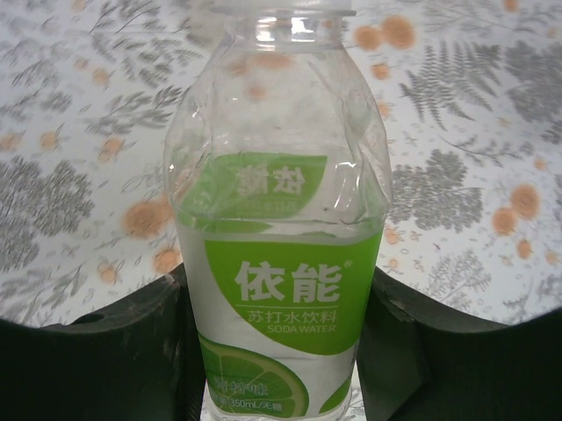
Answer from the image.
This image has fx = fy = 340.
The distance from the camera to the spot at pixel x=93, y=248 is 27.3 centimetres.
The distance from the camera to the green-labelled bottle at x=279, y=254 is 8.0 centimetres.
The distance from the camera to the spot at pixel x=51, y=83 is 28.3 centimetres.
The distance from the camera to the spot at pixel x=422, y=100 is 37.2 centimetres.
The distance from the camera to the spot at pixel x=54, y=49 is 28.7 centimetres.
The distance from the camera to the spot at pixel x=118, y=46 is 30.0 centimetres.
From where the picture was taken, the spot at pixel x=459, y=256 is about 35.4 centimetres away.
